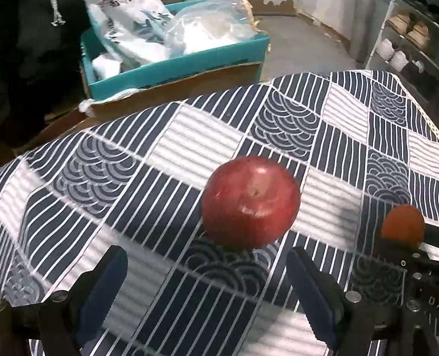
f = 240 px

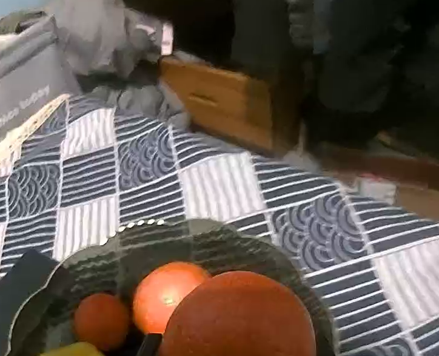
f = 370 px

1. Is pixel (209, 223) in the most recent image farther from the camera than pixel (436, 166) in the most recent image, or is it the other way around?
pixel (436, 166) in the most recent image
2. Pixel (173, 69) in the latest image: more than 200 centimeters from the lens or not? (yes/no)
no
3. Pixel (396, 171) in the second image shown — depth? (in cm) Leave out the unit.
67.4
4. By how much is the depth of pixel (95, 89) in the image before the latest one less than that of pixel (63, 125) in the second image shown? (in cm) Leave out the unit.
16.6
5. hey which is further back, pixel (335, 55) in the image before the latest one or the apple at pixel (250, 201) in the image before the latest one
pixel (335, 55) in the image before the latest one
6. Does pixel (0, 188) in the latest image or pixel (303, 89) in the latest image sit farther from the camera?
pixel (303, 89) in the latest image
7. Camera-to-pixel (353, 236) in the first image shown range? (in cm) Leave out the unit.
20.2
